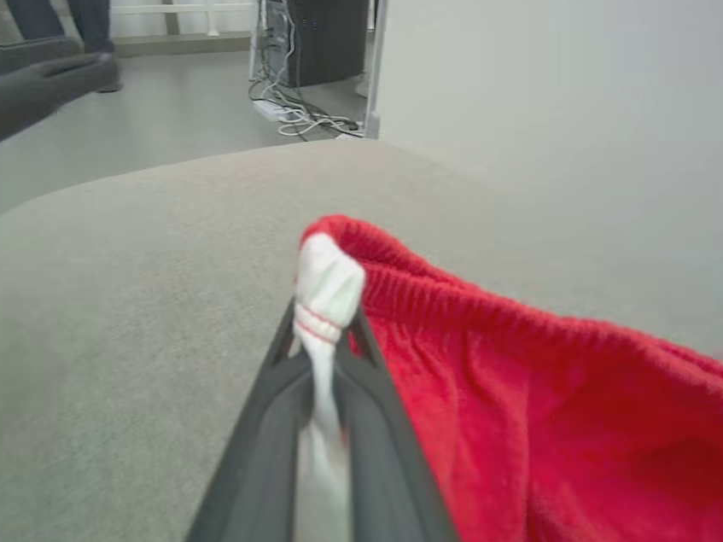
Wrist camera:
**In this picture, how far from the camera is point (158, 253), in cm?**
30.0 cm

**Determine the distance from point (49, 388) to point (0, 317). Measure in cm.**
8.0 cm

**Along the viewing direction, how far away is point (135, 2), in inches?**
84.3 in

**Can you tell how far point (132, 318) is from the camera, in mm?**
248 mm

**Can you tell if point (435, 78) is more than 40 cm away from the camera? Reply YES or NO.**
YES

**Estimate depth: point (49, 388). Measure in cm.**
20.8 cm

